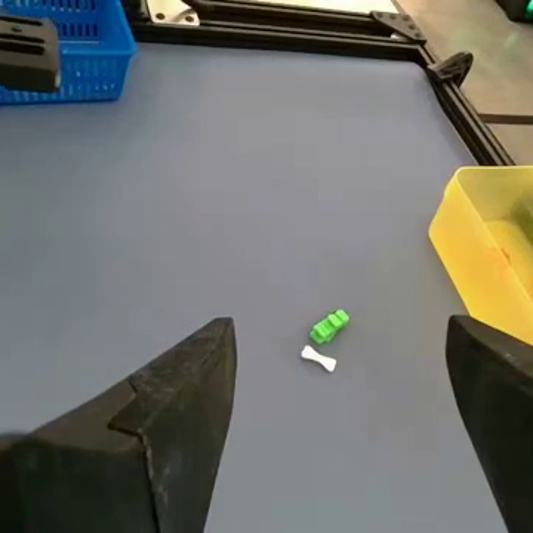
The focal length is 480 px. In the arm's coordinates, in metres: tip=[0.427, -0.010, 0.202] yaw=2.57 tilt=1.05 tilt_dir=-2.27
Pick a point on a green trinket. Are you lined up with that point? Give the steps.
Green trinket: at (330, 326)
Where the gripper would land if lowered straight down: (228, 524)
Gap right in the image ≈ 0.061 m
Gap up in the image ≈ 0.126 m
Image right, in the arm's axes = (cos(yaw), sin(yaw)) = (cos(2.57), sin(2.57)) = (-0.841, 0.541)
Image up, in the arm's axes = (-sin(yaw), cos(yaw)) = (-0.541, -0.841)
Move = gap right × image right + gap up × image up = 0.061 × (-0.841, 0.541) + 0.126 × (-0.541, -0.841) = (-0.119, -0.073) m
Target = tip + move = (0.427, -0.010) + (-0.119, -0.073) = (0.308, -0.083) m
Distance to move = √((-0.119)² + (-0.073)²) = 0.140 m
Lined up (within 0.02 m)? 0.140 ≥ 0.02, so no
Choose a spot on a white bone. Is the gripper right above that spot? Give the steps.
White bone: at (319, 357)
Where the gripper would land if lowered straight down: (228, 524)
Gap right in the image ≈ 0.054 m
Gap up in the image ≈ 0.106 m
Image right, in the arm's axes = (cos(yaw), sin(yaw)) = (cos(2.57), sin(2.57)) = (-0.841, 0.541)
Image up, in the arm's axes = (-sin(yaw), cos(yaw)) = (-0.541, -0.841)
Move = gap right × image right + gap up × image up = 0.054 × (-0.841, 0.541) + 0.106 × (-0.541, -0.841) = (-0.103, -0.060) m
Target = tip + move = (0.427, -0.010) + (-0.103, -0.060) = (0.324, -0.070) m
Distance to move = √((-0.103)² + (-0.060)²) = 0.119 m
Lined up (within 0.02 m)? 0.119 ≥ 0.02, so no
